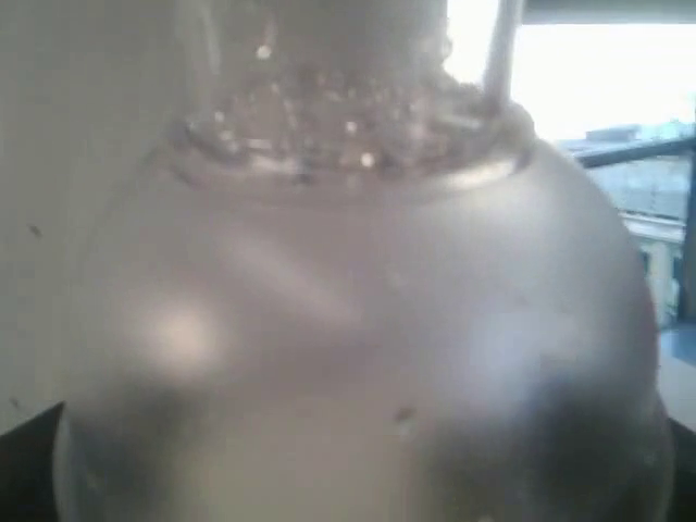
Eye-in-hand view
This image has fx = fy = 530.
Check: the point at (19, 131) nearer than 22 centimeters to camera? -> no
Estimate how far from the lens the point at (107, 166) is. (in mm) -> roughly 526 millimeters
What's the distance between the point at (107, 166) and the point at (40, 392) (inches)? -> roughly 9.2 inches
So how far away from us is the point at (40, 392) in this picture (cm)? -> roughly 54.0 centimeters
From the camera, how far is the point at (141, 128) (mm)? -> roughly 532 millimeters
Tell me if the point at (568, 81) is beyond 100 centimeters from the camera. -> yes
